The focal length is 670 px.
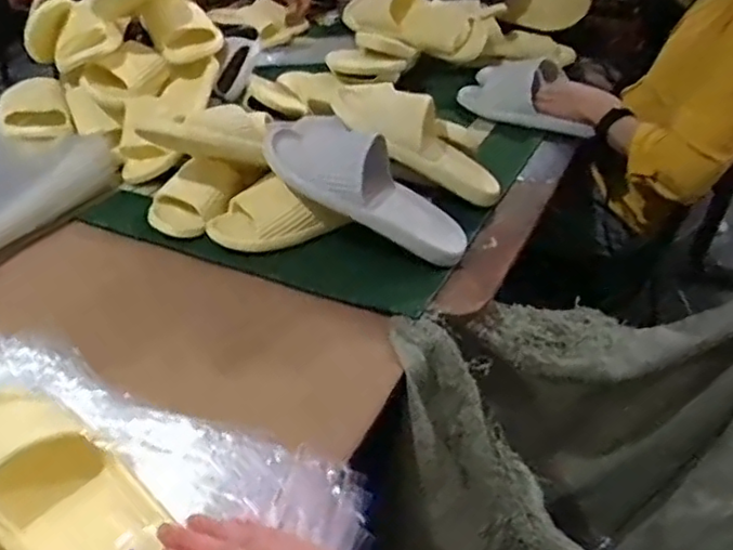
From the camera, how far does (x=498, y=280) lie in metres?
0.855

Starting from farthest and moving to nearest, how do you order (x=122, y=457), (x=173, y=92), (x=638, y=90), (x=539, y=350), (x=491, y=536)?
1. (x=638, y=90)
2. (x=173, y=92)
3. (x=539, y=350)
4. (x=491, y=536)
5. (x=122, y=457)

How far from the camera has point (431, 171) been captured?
92.5cm

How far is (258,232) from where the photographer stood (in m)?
0.857

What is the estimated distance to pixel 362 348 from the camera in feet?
2.439

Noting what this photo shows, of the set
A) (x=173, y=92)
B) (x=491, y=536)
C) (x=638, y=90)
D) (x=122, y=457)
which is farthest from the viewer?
(x=638, y=90)

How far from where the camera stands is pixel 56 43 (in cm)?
107.5

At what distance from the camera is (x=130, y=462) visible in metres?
0.554

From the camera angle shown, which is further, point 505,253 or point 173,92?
point 173,92

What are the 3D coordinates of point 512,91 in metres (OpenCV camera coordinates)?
(0.272, -0.342, 1.238)

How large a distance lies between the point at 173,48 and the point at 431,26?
53.7cm

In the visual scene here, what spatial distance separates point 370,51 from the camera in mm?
1279

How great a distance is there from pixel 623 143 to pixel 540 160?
13.3cm

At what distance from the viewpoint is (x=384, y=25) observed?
4.576 feet

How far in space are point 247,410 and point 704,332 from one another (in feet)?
1.906

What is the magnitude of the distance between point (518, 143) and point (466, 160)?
23.8 centimetres

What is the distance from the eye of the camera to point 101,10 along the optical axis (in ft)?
3.381

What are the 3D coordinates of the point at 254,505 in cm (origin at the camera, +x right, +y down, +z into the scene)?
(-9.1, 18.8, 54.7)

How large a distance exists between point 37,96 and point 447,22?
2.532 ft

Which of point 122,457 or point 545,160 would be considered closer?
point 122,457

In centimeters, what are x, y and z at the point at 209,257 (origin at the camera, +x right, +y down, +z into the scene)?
(-20.2, -2.3, 86.3)

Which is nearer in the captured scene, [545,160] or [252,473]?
[252,473]

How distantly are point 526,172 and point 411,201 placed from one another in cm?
34.1
